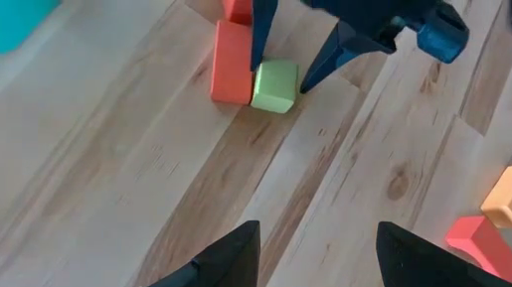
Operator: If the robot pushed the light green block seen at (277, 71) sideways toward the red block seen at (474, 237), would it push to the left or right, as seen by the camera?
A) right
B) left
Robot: A) right
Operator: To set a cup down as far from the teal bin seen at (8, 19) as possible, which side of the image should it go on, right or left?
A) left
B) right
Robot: B) right
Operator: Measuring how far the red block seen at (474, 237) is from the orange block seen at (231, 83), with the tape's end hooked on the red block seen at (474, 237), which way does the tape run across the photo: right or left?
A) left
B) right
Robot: A) left
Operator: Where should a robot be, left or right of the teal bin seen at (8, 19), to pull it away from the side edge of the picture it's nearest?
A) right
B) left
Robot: A) right
